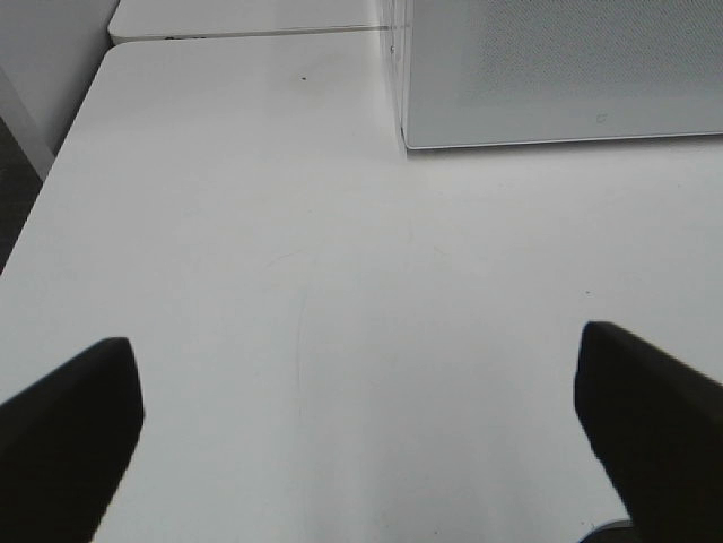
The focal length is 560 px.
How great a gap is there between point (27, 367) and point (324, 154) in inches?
12.38

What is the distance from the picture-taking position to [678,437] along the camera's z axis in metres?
0.09

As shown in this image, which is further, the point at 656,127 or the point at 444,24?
the point at 656,127

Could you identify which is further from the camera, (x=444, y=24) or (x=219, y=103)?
(x=219, y=103)

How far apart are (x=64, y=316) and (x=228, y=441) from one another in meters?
0.18

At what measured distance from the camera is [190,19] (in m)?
0.75

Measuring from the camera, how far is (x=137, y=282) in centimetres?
46.7

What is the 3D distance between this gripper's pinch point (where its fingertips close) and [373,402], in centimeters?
27.9

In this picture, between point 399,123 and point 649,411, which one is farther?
point 399,123

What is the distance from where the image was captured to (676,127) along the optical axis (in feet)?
1.76

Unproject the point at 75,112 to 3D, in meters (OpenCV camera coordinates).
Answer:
(-0.336, -0.158, 0.665)

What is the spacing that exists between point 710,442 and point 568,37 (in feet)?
1.47

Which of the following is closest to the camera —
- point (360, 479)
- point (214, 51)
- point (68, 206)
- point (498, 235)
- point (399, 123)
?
point (360, 479)

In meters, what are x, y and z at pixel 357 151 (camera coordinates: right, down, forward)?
(-0.002, -0.097, 0.564)

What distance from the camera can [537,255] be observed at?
0.47m

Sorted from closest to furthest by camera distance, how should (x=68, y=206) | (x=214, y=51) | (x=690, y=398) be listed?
(x=690, y=398), (x=68, y=206), (x=214, y=51)

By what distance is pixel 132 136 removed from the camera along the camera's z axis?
0.59m

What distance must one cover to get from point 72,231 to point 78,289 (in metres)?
0.07

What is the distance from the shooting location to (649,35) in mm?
464

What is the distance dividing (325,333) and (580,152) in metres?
0.31

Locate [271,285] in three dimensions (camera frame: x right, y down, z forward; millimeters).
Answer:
(-72, 32, 458)

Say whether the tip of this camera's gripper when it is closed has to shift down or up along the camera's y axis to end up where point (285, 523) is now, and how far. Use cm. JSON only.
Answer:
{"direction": "down", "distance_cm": 13.6}

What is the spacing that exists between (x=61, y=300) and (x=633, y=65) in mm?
519

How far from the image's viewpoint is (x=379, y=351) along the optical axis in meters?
0.41

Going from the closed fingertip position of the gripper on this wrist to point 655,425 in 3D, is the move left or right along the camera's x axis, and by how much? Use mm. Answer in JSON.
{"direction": "right", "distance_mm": 50}

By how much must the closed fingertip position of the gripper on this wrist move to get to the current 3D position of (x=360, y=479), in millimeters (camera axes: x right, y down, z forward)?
(1, 116, 236)

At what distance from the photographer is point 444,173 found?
1.760 feet
